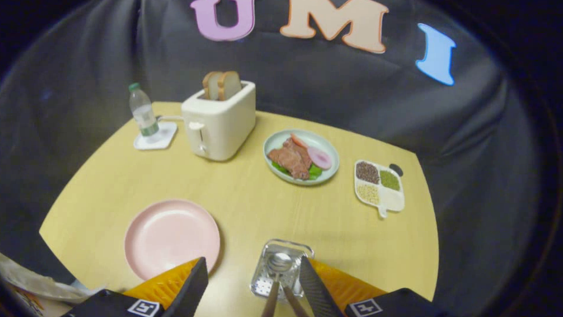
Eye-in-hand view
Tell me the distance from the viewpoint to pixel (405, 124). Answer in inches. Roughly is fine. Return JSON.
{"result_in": 25}
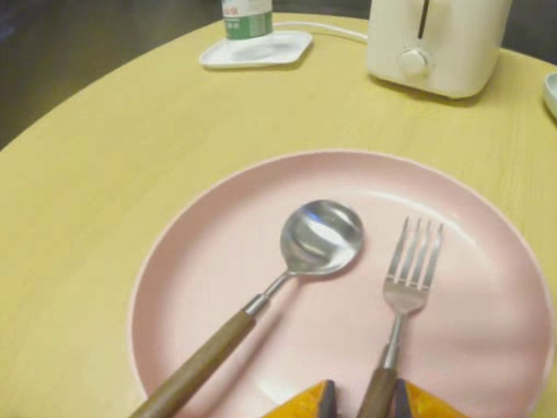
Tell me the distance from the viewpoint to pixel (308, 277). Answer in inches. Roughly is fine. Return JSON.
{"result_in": 8}
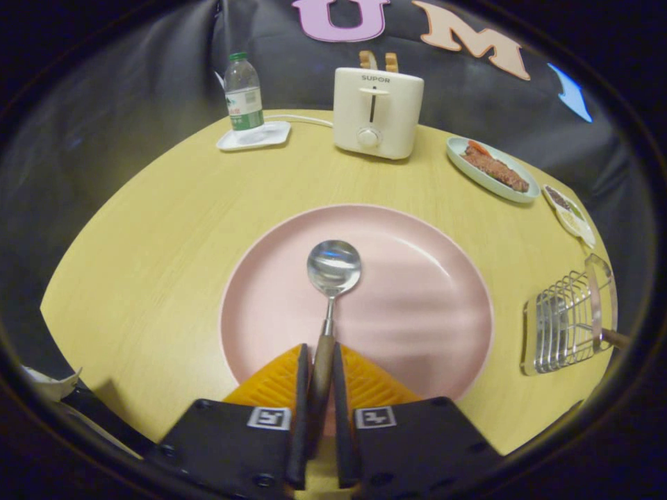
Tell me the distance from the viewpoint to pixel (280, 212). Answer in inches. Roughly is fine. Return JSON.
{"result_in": 10}
